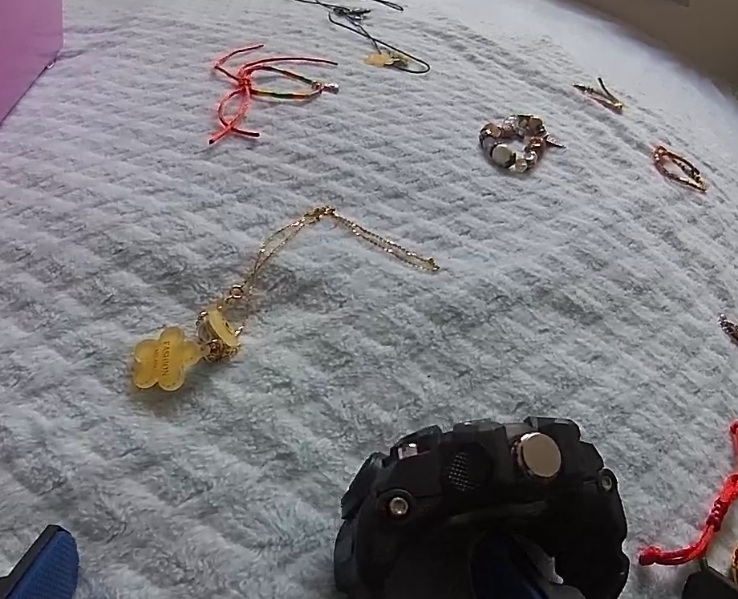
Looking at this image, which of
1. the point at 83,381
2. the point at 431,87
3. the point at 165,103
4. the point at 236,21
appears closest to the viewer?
the point at 83,381

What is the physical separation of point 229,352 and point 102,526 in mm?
60

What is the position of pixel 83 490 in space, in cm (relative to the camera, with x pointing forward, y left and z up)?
(9.8, 6.9, -4.5)

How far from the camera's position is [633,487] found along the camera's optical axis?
133 mm

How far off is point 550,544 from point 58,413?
127 mm

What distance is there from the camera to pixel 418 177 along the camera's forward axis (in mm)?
224

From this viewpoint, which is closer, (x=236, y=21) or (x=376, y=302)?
(x=376, y=302)

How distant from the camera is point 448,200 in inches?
8.50

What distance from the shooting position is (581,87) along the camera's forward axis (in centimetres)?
42.6

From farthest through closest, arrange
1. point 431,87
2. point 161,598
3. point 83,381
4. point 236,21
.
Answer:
point 236,21 > point 431,87 > point 83,381 > point 161,598

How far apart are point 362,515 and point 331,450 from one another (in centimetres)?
4.0

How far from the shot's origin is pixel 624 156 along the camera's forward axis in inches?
12.32

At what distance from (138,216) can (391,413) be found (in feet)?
0.384

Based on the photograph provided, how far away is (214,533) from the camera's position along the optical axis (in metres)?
0.099

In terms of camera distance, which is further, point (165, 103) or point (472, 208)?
point (165, 103)

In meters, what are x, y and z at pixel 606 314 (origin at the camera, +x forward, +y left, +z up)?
(0.187, -0.098, -0.002)

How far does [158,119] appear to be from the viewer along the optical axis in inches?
8.99

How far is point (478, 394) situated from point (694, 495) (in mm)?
91

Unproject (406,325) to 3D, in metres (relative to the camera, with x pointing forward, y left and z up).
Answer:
(0.156, -0.012, -0.008)

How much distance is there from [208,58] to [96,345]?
249 millimetres

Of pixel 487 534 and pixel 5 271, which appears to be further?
pixel 5 271

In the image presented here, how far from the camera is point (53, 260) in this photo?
5.83 inches

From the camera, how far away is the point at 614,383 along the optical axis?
160 millimetres
